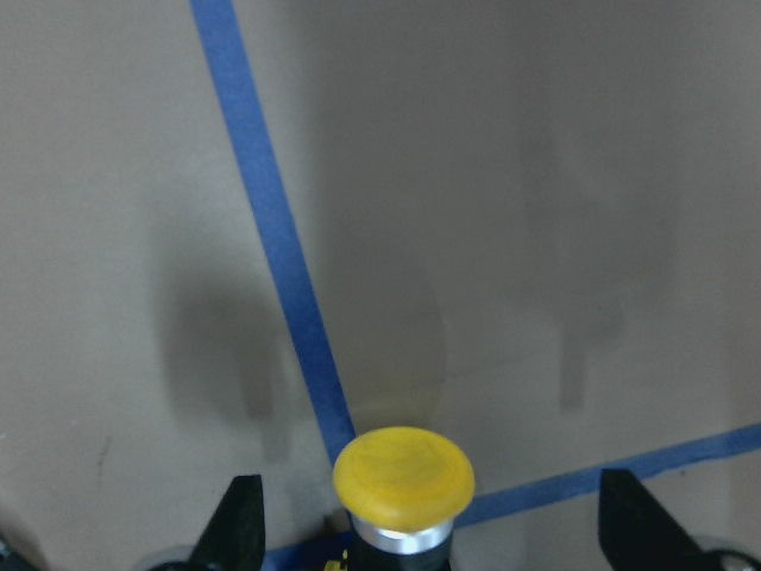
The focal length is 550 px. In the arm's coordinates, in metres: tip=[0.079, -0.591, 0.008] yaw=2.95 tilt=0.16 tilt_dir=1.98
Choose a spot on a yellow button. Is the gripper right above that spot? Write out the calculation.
Yellow button: at (402, 478)
Where the gripper would land: (426, 485)
Offset right in the image ≈ -0.009 m
Offset up in the image ≈ 0.010 m
Image right, in the arm's axes = (cos(yaw), sin(yaw)) = (cos(2.95), sin(2.95)) = (-0.982, 0.190)
Image up, in the arm's axes = (-sin(yaw), cos(yaw)) = (-0.190, -0.982)
Move = offset right · image right + offset up · image up = -0.009 · (-0.982, 0.190) + 0.010 · (-0.190, -0.982) = (0.007, -0.012) m
New position = tip + move = (0.079, -0.591) + (0.007, -0.012) = (0.086, -0.603) m
Length of the move = √(0.007² + (-0.012)²) = 0.014 m
Lined up (within 0.02 m)? 0.014 < 0.02, so yes
